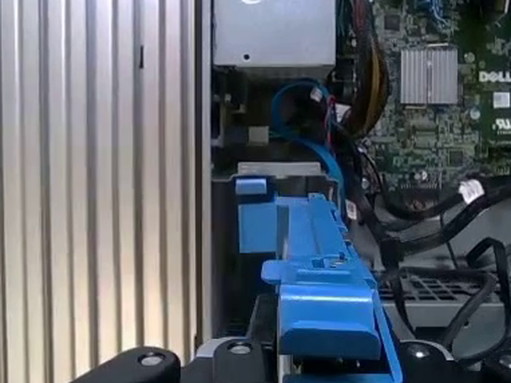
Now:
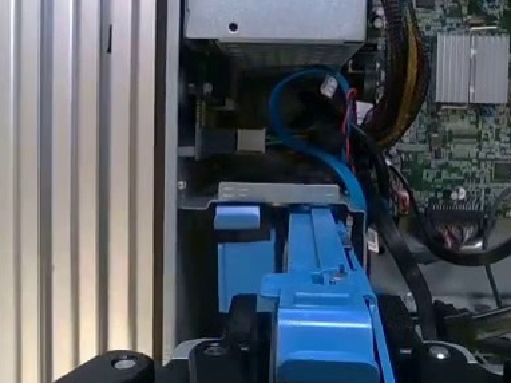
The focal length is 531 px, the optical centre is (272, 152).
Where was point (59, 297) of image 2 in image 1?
[104, 266]
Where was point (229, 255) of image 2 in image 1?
[246, 212]
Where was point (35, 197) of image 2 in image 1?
[84, 185]
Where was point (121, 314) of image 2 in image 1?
[154, 278]
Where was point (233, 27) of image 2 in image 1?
[246, 57]
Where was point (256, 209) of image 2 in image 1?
[263, 180]
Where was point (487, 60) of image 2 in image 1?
[440, 70]
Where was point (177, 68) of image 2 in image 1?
[209, 86]
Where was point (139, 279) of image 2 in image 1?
[168, 249]
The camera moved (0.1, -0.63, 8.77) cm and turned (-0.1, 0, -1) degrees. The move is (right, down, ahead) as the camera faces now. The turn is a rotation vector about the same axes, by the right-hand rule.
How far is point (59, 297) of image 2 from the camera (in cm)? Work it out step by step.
Same point in image 1: (104, 266)
Lens distortion: small
With the camera's turn undone = (104, 266) rotated by (0.1, 0, 1) degrees = (102, 262)
Disparity in x = 102 − 59 = 43 px
Pixels from centre = 102 − 272 = -170 px
Depth = (focal length × move right − pixels from centre × move ahead) / disparity = (531 × 0.1 − (-170) × 8.77) / 43 = (53.1 − (-1490.9)) / 43 = 1544 / 43 = 35.9 cm
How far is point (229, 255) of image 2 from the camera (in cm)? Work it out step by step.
Same point in image 1: (246, 212)
Lens distortion: small
With the camera's turn undone = (246, 212) rotated by (0.1, 0, 1) degrees = (245, 211)
Disparity in y = 211 − 255 = -44 px
Pixels from centre = 211 − 152 = 59 px
Depth = (focal length × move down − pixels from centre × move ahead) / disparity = (531 × (-0.63) − 59 × 8.77) / (-44) = (-334.53 − 517.43) / (-44) = -851.96 / (-44) = 19.4 cm
